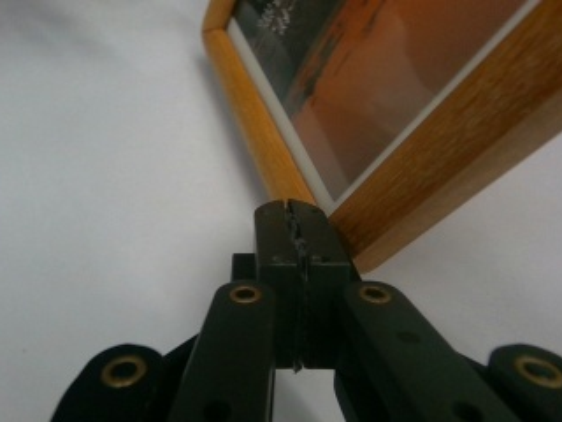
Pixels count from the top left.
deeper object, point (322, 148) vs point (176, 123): point (176, 123)
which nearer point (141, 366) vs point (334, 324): point (141, 366)
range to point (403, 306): 6.7 centimetres
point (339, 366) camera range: 7.4 centimetres
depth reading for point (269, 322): 6.2 centimetres
